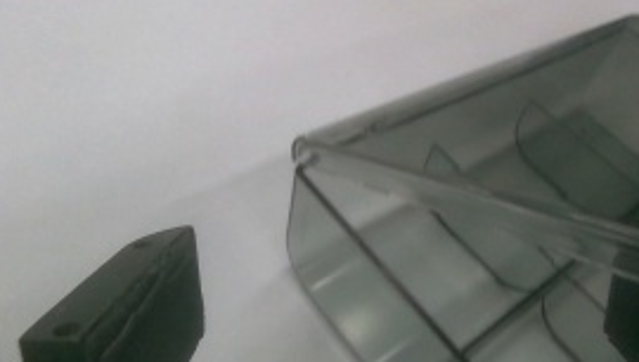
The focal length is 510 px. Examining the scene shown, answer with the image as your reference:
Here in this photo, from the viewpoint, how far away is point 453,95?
0.552 ft

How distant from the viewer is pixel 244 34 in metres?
0.243

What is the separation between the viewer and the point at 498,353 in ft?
0.505

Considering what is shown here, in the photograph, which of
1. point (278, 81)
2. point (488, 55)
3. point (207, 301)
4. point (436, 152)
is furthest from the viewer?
point (488, 55)

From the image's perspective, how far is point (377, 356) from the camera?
0.449 feet

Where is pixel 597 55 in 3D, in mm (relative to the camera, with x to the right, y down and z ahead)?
(122, -55, 220)

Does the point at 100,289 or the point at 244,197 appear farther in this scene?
the point at 244,197

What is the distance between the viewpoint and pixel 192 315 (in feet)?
0.307

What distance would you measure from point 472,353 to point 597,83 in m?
0.154

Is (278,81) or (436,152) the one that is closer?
(436,152)

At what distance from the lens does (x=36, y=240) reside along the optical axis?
15.7 cm

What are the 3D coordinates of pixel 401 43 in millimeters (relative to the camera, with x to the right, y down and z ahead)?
(42, -69, 262)

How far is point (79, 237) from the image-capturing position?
16.0cm

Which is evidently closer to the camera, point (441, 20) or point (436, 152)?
point (436, 152)

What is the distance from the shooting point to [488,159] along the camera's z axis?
211 millimetres

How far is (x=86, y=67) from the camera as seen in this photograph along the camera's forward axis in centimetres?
21.0

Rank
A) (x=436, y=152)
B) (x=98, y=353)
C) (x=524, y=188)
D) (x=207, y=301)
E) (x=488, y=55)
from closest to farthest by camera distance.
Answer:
(x=98, y=353), (x=207, y=301), (x=436, y=152), (x=524, y=188), (x=488, y=55)

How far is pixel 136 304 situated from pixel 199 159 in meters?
0.119

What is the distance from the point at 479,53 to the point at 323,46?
0.085 meters

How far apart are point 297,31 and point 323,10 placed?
0.085ft

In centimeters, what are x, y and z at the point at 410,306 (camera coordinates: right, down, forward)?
(2.0, 2.8, 11.2)

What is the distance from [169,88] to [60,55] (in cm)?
4.5

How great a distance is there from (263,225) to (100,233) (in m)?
0.051
